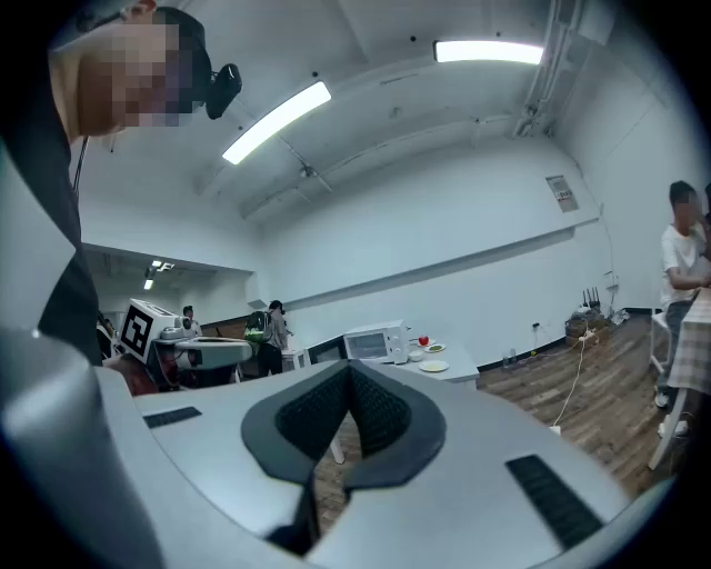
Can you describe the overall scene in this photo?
A gripper's dark jaws fill the foreground of a wide indoor room with pale walls and a wood-look floor. Behind them, a white table holds a microwave, plates and a red object, and several people are around the room. A person wearing a dark headset or cap looms at the upper left.

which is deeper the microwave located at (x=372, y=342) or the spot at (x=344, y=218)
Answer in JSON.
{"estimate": "spot at (x=344, y=218)"}

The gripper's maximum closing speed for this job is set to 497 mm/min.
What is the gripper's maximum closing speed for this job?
The maximum closing speed is 497 mm/min.

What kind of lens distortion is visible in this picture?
The picture has a strong fisheye effect, with curved lines and dark corners.

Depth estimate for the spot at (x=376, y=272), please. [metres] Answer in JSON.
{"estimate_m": 2.18}

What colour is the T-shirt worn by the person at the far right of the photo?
The T-shirt is white.

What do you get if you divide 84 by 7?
Dividing 84 by 7 gives 12.

